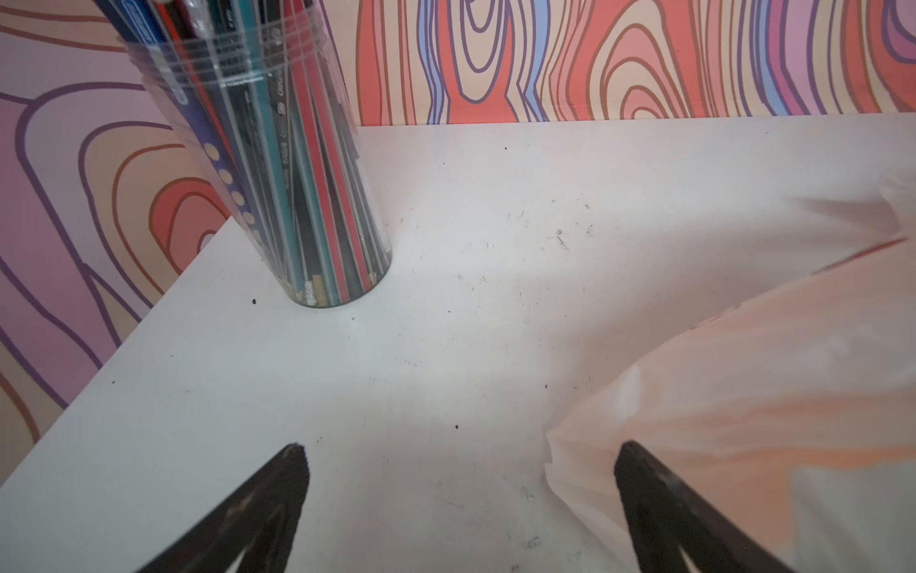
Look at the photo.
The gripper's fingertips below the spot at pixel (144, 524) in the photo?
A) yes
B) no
B)
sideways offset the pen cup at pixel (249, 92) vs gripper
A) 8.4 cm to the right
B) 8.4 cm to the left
B)
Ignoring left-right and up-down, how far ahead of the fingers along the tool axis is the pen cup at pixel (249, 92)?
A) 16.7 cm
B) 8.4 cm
B)
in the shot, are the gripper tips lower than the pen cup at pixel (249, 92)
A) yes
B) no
A)
